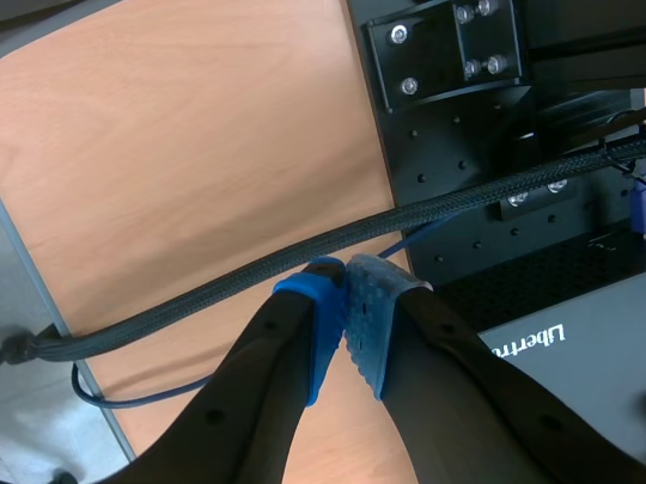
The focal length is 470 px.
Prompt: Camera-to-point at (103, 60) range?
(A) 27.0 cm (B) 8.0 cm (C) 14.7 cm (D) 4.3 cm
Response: (A)

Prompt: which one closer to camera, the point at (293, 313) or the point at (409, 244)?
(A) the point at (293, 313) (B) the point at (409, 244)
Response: (A)

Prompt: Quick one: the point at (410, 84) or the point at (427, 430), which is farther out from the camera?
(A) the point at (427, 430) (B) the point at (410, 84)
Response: (B)

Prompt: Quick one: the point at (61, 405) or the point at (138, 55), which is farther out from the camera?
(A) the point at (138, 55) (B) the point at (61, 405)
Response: (B)

